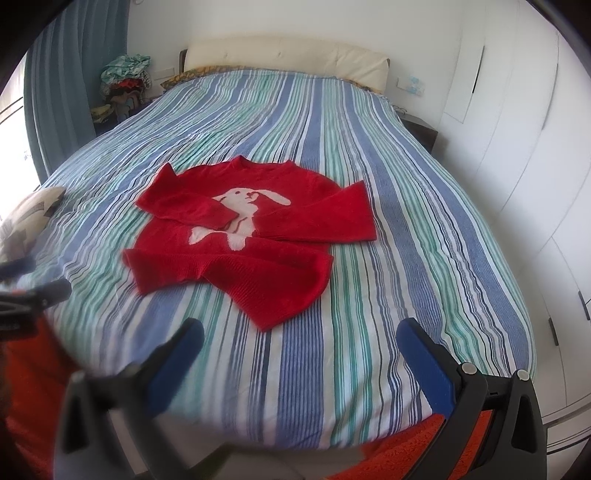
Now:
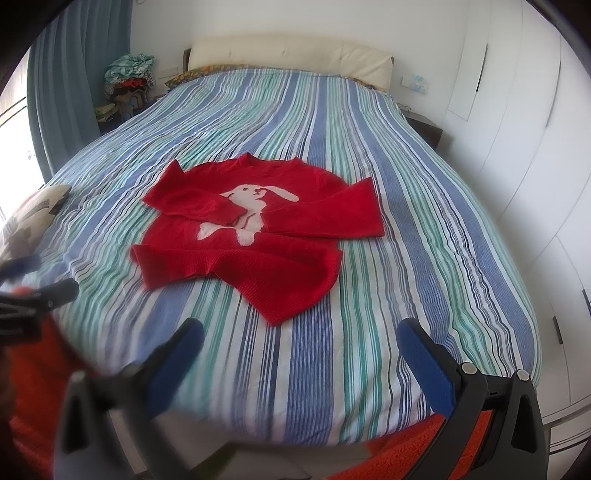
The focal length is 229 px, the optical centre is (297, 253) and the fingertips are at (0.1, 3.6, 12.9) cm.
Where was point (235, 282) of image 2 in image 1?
[226, 287]
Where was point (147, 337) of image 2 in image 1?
[140, 341]
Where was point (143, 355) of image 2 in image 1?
[140, 357]
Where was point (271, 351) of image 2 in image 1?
[261, 356]
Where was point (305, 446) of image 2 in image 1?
[297, 450]
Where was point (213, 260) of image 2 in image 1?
[204, 265]
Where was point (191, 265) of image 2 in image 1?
[183, 270]
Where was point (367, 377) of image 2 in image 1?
[357, 382]
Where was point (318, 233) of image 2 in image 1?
[310, 238]
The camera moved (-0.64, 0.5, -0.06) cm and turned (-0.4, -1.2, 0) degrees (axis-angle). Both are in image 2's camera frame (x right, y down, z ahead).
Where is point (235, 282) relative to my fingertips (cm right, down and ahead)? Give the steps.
Match in image 1: (226, 287)
Lens distortion: small
Without the rotation = (226, 287) rotated by (0.4, 1.2, 0) degrees = (231, 285)
Parallax in x = 231 − 235 = -4 px, too small to triangulate
Depth by eye ≈ 30.1 cm
Right of the camera ≈ -8.4 cm
Down from the camera ≈ 4.0 cm
Offset = (right, down, depth) − fingertips = (-8.4, 4.0, 30.1) − (0.1, 3.6, 12.9) = (-8.5, 0.4, 17.2) cm
Would closing now pinch that exact spot? no
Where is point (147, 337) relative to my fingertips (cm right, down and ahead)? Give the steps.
Match in image 1: (140, 341)
Lens distortion: too large to triangulate
Depth by eye ≈ 22.7 cm
Right of the camera ≈ -19.0 cm
Down from the camera ≈ 10.7 cm
Offset = (right, down, depth) − fingertips = (-19.0, 10.7, 22.7) − (0.1, 3.6, 12.9) = (-19.1, 7.1, 9.8) cm
Would closing now pinch that exact spot? no
